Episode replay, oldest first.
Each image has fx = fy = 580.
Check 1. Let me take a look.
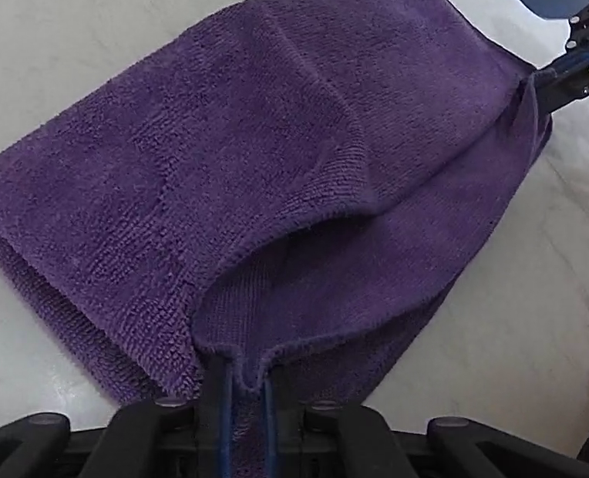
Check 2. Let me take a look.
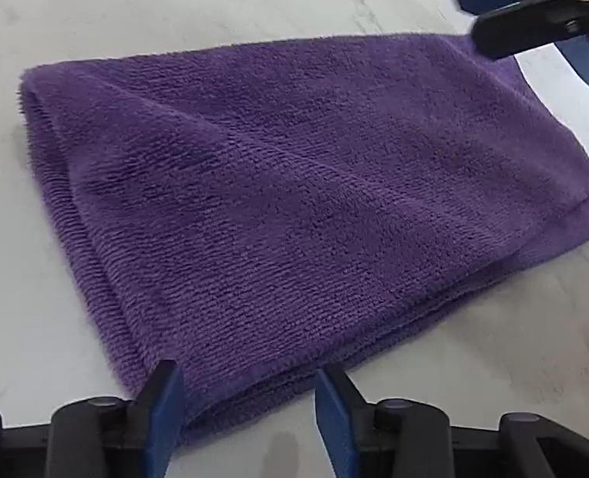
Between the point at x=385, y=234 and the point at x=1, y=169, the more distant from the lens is the point at x=385, y=234.
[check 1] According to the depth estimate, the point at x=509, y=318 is 25.7 cm from the camera.
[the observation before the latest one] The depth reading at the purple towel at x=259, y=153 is 22.2 cm.
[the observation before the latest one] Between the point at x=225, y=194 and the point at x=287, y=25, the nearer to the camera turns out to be the point at x=225, y=194.
